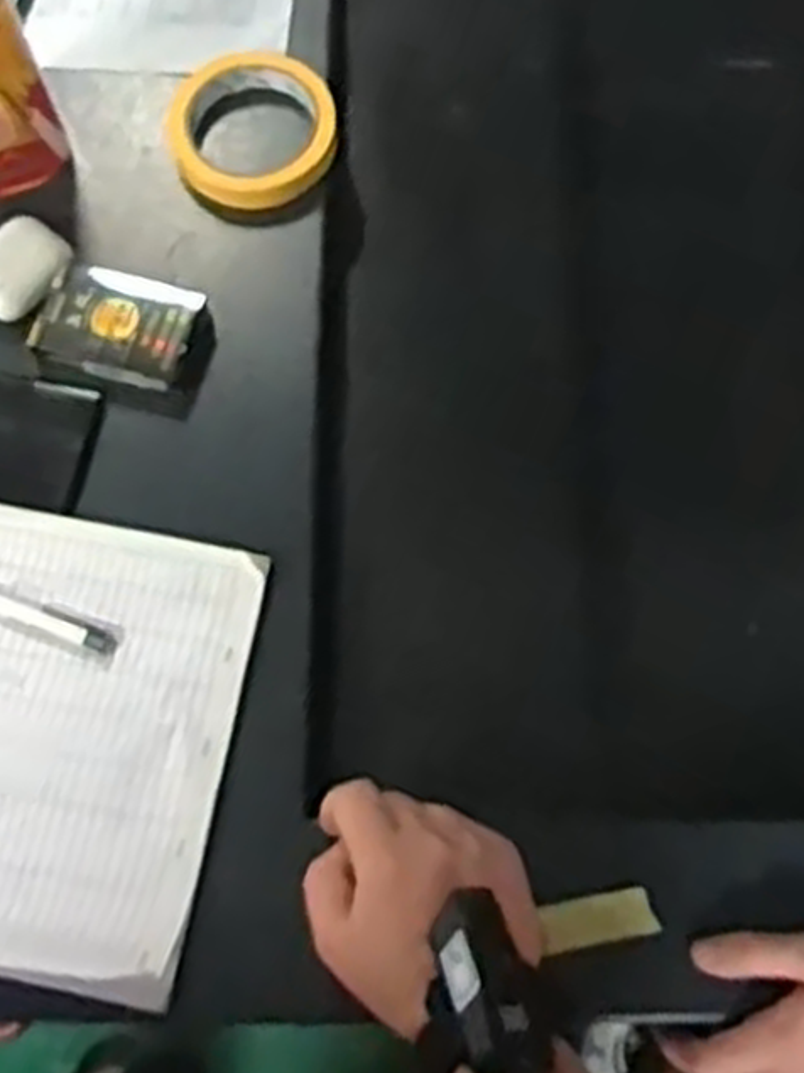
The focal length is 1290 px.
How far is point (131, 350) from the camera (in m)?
0.699
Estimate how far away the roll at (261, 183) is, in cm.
77.0
